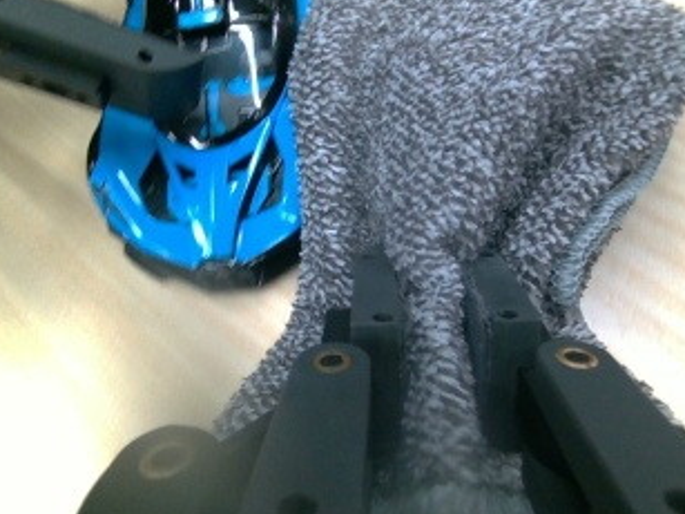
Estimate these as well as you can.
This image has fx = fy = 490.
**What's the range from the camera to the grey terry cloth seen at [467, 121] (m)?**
0.086 m

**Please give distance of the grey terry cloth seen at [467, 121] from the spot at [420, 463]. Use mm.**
58 mm

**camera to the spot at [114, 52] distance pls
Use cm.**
10.1 cm

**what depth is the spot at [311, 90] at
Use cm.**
9.9 cm

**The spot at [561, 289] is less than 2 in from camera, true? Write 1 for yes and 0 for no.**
0

